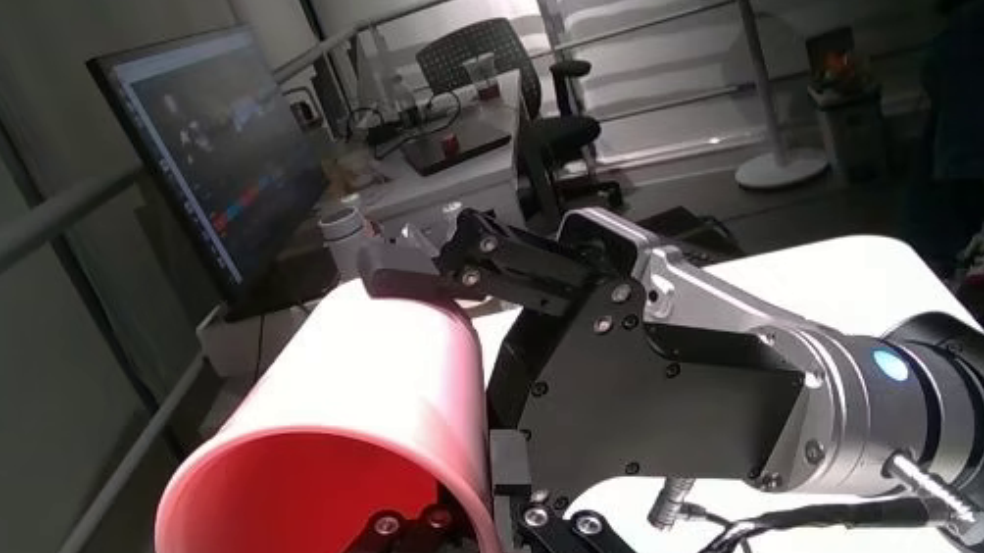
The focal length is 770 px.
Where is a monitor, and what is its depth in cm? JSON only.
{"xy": [202, 157], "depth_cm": 112.4}
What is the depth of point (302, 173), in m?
1.521
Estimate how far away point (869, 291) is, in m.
0.628
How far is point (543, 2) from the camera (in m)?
3.398
